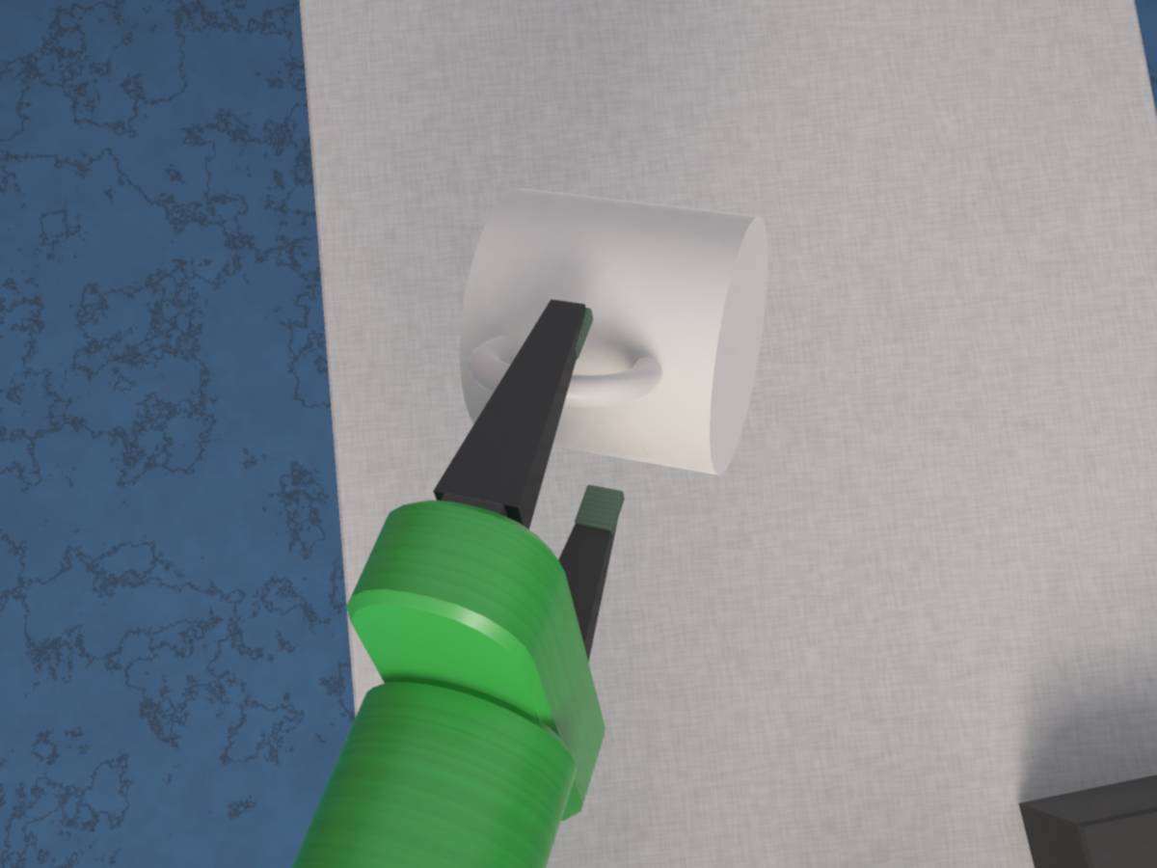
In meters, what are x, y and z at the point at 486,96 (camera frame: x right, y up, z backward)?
(-0.058, 0.213, -0.812)

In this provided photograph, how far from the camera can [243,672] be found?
59.69 inches

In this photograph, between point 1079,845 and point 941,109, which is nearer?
point 1079,845

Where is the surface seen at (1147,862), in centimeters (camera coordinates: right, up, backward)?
(28.9, -21.7, -65.0)

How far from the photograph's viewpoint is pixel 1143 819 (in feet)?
2.143

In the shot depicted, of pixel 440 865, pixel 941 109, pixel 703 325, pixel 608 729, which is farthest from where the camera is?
pixel 941 109

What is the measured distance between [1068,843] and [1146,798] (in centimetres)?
5.2

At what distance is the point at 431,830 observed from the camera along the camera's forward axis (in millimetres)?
319

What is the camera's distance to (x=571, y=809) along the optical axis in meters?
0.400

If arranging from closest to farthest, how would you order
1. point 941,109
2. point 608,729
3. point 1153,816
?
1. point 1153,816
2. point 608,729
3. point 941,109

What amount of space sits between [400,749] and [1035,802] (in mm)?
519

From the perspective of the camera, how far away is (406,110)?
81.0cm

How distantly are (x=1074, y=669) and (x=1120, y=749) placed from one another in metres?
0.052

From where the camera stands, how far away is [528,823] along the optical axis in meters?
0.334

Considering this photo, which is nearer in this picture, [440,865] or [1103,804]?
[440,865]

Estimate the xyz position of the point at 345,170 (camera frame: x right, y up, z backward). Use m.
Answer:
(-0.146, 0.165, -0.803)

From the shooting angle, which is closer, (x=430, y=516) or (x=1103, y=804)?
(x=430, y=516)

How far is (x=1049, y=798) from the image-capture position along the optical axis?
0.737m

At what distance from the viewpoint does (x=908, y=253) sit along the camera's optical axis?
79.6cm

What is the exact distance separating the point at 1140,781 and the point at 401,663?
0.552 meters

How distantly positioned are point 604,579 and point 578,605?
1.8 cm

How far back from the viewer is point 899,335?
787mm

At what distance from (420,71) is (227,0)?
972mm
